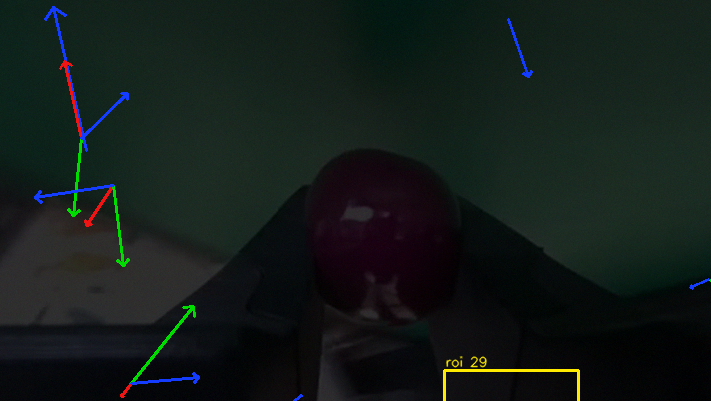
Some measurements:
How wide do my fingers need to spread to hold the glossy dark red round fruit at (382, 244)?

Around 2.2 cm.

